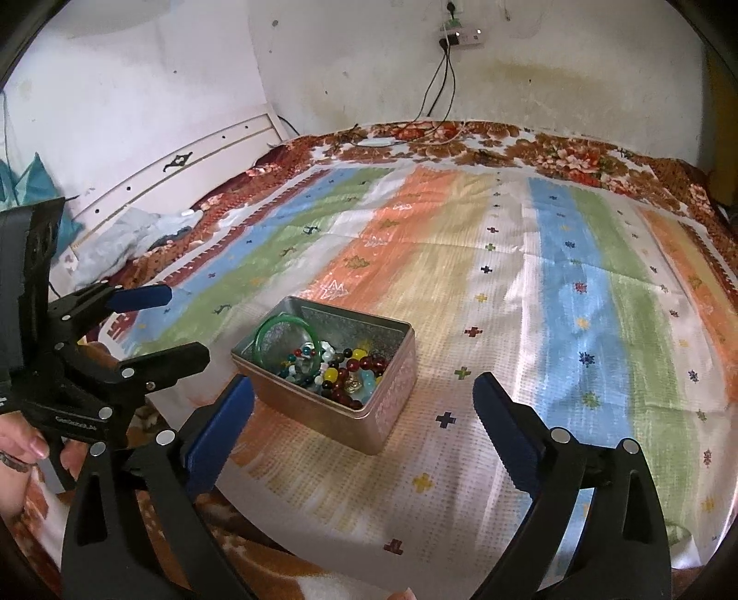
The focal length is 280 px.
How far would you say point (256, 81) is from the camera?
103.0 centimetres

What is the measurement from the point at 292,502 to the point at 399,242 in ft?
1.290

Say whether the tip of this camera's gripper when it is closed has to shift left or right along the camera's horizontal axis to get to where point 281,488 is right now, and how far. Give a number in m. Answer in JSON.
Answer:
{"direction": "left", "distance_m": 0.070}

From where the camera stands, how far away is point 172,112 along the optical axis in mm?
733

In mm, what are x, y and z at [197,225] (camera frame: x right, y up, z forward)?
(-495, 225, 698)

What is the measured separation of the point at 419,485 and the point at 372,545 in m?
0.058

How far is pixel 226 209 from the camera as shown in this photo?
0.747m

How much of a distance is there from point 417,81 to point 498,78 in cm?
32.3

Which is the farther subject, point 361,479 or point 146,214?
point 146,214

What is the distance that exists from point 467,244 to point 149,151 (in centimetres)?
111.3

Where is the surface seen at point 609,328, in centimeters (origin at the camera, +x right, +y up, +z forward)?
(29.6, -3.2, 25.3)

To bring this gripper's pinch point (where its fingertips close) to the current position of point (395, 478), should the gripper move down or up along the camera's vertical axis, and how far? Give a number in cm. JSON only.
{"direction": "down", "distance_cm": 9.6}

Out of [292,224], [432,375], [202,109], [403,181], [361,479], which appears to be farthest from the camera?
[202,109]

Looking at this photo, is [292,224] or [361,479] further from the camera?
[292,224]

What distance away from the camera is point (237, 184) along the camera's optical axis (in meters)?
0.908

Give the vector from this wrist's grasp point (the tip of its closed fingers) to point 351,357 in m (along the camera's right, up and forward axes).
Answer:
(-0.017, -0.018, 0.146)

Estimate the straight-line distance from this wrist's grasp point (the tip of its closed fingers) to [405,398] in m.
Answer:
0.119

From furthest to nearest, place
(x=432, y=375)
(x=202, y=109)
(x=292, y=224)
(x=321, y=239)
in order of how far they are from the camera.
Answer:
1. (x=202, y=109)
2. (x=292, y=224)
3. (x=321, y=239)
4. (x=432, y=375)

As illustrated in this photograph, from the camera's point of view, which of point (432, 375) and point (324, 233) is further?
point (324, 233)

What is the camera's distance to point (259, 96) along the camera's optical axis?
107.6 centimetres

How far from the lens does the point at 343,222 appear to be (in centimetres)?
54.1

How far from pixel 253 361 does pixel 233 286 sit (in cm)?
22.7

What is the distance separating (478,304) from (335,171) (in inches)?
27.67

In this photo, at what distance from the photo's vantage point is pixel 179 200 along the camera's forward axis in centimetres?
84.4

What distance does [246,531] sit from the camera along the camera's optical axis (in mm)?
146

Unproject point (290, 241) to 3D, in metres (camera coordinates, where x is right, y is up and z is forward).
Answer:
(-0.145, 0.115, 0.514)

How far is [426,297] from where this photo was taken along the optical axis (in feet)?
1.144
